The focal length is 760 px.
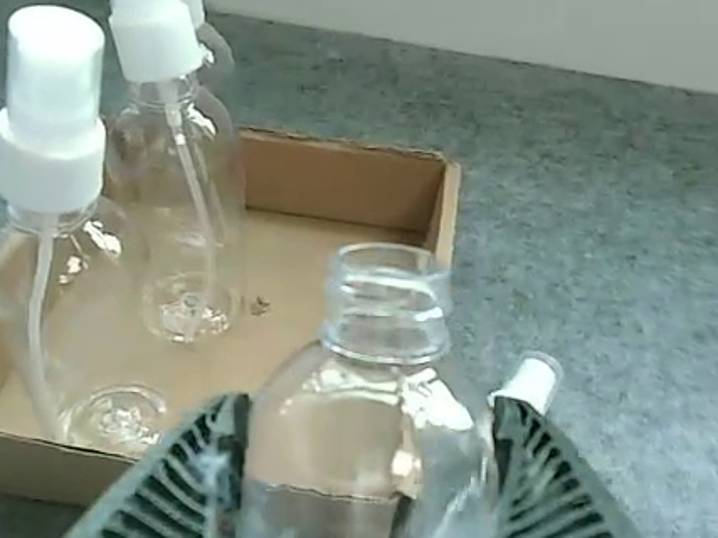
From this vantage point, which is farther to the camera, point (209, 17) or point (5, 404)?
point (209, 17)

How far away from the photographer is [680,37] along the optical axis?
1.403 ft

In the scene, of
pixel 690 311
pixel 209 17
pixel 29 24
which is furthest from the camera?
pixel 209 17

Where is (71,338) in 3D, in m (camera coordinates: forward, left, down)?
(0.221, 0.082, 0.020)

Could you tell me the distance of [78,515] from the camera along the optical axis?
0.24 meters

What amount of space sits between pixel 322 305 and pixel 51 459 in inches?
4.63

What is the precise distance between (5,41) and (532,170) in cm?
30.1

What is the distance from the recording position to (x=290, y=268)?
1.050ft

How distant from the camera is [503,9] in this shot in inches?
17.31

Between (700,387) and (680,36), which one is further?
(680,36)

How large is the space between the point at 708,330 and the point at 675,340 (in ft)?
0.06

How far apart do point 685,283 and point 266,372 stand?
18.6 cm

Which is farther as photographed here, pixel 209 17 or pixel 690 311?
pixel 209 17

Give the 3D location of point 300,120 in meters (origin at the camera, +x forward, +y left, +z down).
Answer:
(0.398, 0.031, -0.078)

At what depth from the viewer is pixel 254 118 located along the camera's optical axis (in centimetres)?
39.7

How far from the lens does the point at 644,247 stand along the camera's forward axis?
13.46 inches

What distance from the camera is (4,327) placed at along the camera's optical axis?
0.21 meters

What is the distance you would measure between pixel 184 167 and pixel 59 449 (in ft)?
0.29

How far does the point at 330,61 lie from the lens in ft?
1.45

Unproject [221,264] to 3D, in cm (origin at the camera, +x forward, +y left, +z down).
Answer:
(27.5, 5.0, -0.2)

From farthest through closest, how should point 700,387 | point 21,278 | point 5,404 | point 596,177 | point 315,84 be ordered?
point 315,84 > point 596,177 > point 700,387 > point 5,404 > point 21,278

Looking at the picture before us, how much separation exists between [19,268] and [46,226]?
20mm

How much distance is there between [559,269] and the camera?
1.079 ft
